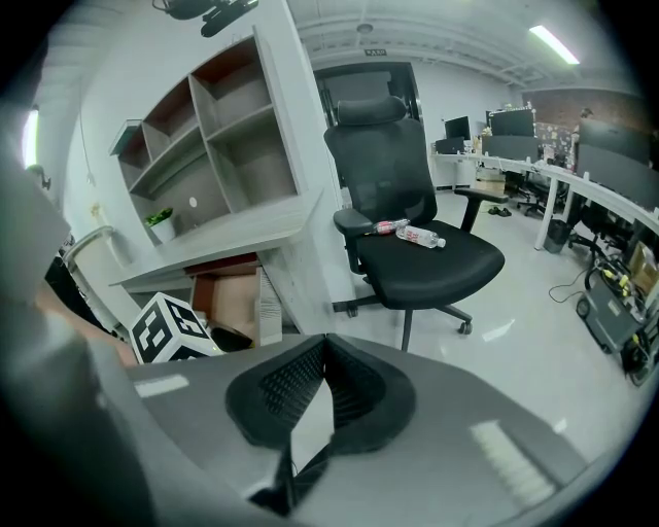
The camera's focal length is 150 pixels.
Estimate the camera's range to the black office chair at column 411, row 236.
approximately 59 centimeters
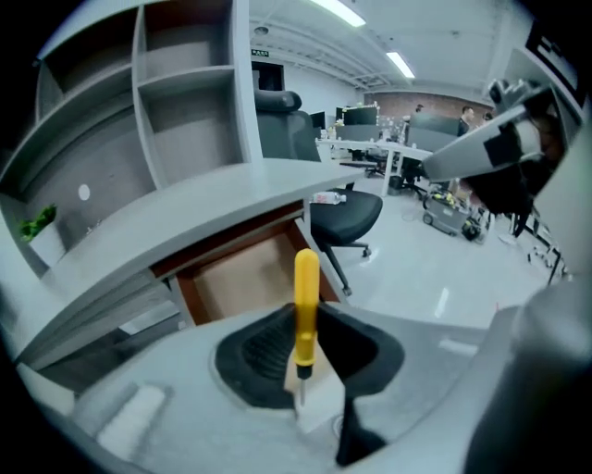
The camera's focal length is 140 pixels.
Estimate the camera's range to the yellow-handled screwdriver at column 306, row 301.
approximately 11 centimeters
